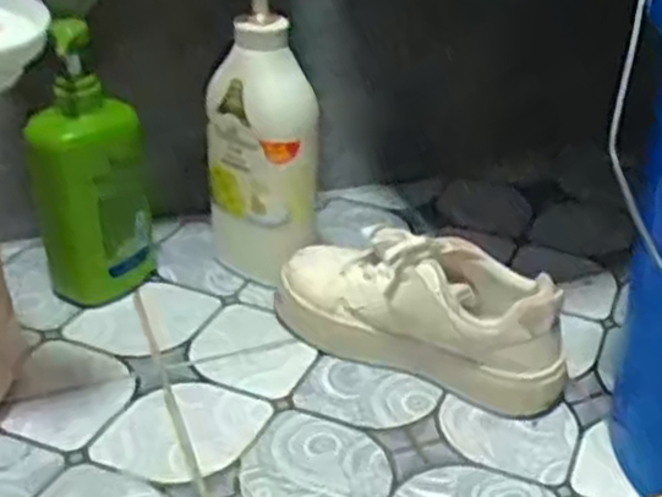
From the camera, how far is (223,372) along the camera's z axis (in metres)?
0.724

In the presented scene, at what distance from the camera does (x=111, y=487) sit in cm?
62.0

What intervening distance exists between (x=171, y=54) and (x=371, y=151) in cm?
29.5

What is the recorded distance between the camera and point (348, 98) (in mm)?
967

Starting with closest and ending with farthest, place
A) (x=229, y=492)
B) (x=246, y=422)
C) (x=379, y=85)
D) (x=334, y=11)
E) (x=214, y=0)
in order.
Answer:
(x=229, y=492) → (x=246, y=422) → (x=214, y=0) → (x=334, y=11) → (x=379, y=85)

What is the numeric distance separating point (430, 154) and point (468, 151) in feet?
0.212

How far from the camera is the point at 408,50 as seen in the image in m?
0.995

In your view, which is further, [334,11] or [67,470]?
[334,11]

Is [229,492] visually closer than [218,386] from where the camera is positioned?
Yes

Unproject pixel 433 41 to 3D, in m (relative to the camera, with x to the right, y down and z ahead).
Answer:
(0.117, -0.237, 1.008)

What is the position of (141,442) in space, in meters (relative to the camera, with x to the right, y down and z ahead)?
(-0.134, 0.138, 0.651)

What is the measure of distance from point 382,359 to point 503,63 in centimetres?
52.1

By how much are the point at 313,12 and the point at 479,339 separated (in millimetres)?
354

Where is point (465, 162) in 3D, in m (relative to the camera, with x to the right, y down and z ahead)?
(0.176, -0.113, 1.152)

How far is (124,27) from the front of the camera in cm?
78.8

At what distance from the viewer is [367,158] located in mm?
1058

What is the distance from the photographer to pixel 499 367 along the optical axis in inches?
26.32

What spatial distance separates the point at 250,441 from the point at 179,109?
1.164 ft

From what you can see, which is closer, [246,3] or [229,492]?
[229,492]

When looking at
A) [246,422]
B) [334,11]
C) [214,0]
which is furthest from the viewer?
[334,11]

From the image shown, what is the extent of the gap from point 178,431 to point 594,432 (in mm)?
311

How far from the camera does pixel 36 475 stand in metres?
0.630

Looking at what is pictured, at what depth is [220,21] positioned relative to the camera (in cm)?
79.8
